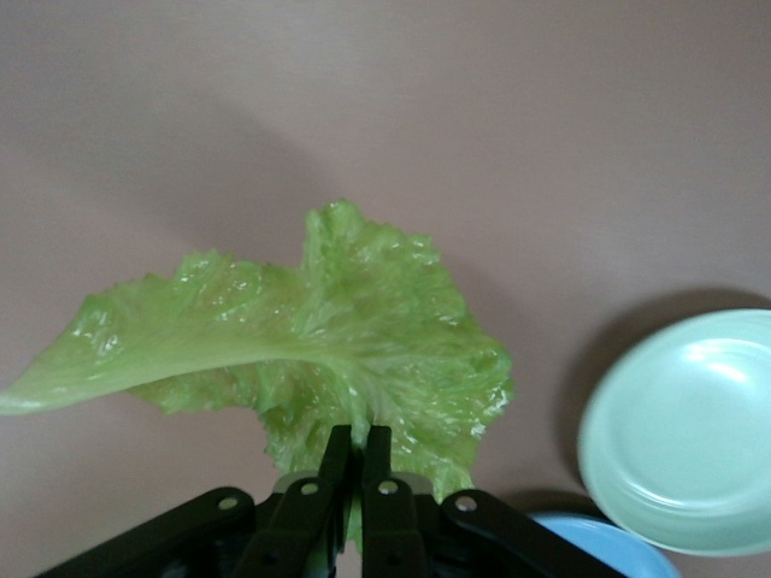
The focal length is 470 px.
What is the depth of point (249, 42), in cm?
30.4
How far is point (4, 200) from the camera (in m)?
0.347
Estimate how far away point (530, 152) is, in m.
0.310
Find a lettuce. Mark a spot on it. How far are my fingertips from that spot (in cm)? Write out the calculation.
Where the fingertips would meet: at (360, 470), depth ≈ 16.4 cm
Lettuce: at (363, 336), depth ≈ 15.1 cm
Forward = object depth - fingertip depth = 15.1 - 16.4 = -1.3 cm
Right of the fingertips ≈ 0.2 cm
Down from the fingertips ≈ -4.9 cm
Distance = √(forward² + right² + down²) = √((-1.3)² + 0.2² + (-4.9)²) = 5.1 cm
